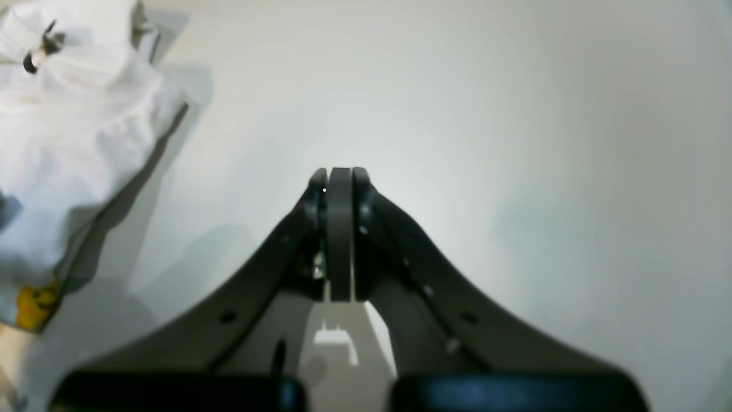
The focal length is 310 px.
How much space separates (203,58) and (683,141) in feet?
1.171

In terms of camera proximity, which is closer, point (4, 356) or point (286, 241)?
point (286, 241)

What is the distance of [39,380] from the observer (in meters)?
0.179

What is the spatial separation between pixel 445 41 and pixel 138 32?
0.790 ft

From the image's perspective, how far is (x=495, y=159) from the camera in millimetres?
217

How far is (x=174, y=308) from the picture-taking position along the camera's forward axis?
0.189 meters

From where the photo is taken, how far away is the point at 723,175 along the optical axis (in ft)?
0.694

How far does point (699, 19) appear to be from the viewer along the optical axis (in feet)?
0.812

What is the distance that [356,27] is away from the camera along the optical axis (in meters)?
0.248

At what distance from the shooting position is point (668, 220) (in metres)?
0.204

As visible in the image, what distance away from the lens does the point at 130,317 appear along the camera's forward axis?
188mm

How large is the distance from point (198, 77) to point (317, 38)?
0.313ft

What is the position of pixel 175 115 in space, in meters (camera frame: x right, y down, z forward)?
(-0.138, -0.066, 0.227)

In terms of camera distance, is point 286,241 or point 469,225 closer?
point 286,241

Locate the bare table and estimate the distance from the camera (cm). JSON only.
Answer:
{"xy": [514, 143], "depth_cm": 22.0}

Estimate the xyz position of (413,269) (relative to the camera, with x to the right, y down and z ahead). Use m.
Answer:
(0.011, 0.014, 0.070)

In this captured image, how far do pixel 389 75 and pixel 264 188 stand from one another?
4.91 inches

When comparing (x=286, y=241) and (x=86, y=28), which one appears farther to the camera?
(x=86, y=28)

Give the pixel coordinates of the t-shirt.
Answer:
(74, 131)
